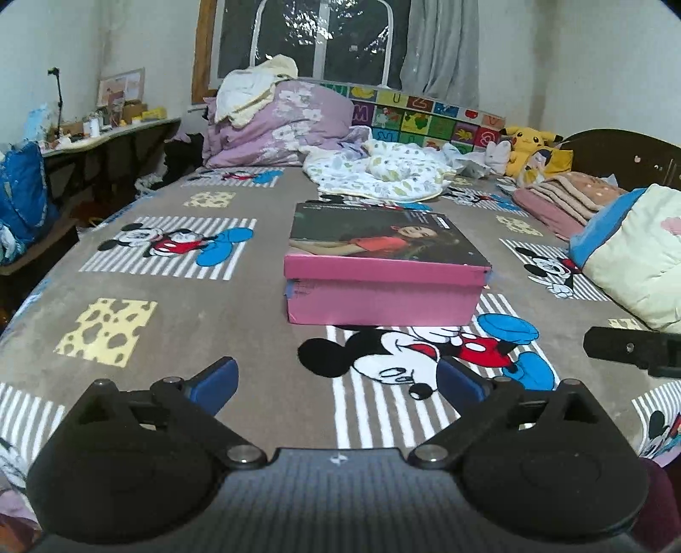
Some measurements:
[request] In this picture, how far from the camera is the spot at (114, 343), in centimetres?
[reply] 35.2
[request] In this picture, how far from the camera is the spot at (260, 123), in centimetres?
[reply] 123.4
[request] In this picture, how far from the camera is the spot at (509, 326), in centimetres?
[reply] 47.8
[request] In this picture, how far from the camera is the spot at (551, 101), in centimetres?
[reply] 152.9
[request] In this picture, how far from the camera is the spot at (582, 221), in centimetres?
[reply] 88.3
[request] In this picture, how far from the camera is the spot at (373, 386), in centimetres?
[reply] 36.0
